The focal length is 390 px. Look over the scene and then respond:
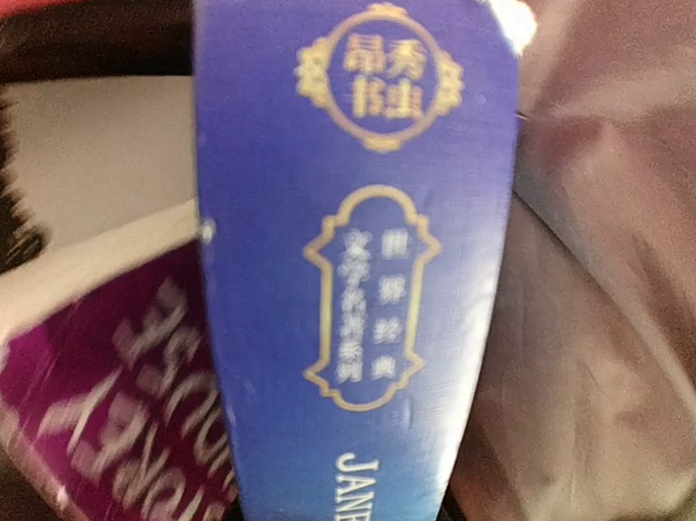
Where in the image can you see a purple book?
(108,413)

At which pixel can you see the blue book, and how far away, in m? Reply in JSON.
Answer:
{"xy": [350, 263], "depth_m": 0.047}

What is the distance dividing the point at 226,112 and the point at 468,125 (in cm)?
2.8

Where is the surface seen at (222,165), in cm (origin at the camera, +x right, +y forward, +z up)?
(-1.4, 4.1, 1.1)

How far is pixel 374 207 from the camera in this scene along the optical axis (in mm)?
45

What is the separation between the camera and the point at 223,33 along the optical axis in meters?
0.037

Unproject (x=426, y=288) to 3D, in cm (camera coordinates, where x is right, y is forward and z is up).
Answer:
(1.0, 4.9, -0.4)

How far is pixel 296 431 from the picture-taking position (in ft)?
0.174

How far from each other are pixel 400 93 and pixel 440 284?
0.079 ft

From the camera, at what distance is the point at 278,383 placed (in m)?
0.050

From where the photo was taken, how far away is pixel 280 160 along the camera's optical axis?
0.138 ft

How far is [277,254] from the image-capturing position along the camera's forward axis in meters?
0.045

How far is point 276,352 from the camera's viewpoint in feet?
0.159

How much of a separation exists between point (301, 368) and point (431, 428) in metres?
0.023

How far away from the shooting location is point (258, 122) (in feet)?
0.133
